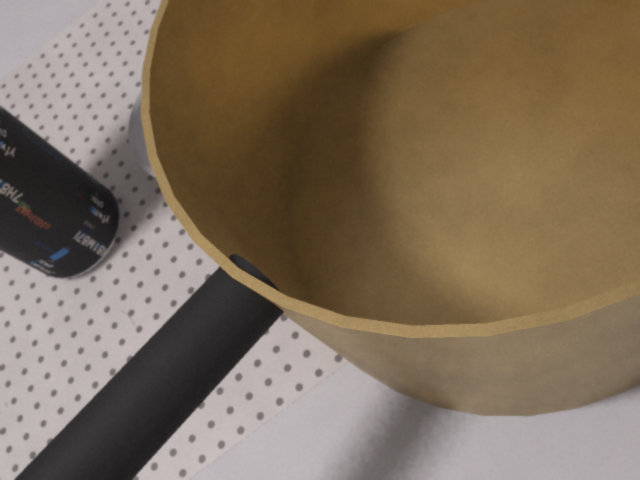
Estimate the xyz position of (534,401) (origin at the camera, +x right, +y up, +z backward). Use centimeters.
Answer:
(7.1, -5.3, -23.8)

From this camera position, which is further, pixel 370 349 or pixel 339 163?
pixel 339 163

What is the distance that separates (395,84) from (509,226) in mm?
91

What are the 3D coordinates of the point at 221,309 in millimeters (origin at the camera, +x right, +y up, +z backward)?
(-26, -18, -188)

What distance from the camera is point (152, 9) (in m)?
0.420

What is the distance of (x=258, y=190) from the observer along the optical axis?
0.301m

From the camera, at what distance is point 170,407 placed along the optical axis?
18.2cm

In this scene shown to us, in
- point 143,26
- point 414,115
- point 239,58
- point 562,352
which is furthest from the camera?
point 143,26

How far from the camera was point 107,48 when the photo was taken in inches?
16.54

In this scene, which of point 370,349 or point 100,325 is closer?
point 370,349

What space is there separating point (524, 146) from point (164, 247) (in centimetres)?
17.2

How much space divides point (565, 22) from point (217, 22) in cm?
15.5

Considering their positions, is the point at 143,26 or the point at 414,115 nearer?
the point at 414,115

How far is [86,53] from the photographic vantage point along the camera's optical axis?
42.5cm

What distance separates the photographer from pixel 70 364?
1.116 feet

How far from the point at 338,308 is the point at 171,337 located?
12.3 centimetres

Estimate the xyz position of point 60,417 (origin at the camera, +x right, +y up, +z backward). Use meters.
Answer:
(-0.118, -0.081, -0.330)

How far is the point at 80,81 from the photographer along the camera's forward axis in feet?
1.367

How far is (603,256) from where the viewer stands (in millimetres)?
272

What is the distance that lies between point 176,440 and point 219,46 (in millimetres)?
163

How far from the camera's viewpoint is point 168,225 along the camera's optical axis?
1.159 ft

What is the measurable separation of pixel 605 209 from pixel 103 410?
0.199 meters

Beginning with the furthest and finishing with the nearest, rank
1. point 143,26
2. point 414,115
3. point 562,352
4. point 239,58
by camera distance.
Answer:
1. point 143,26
2. point 414,115
3. point 239,58
4. point 562,352
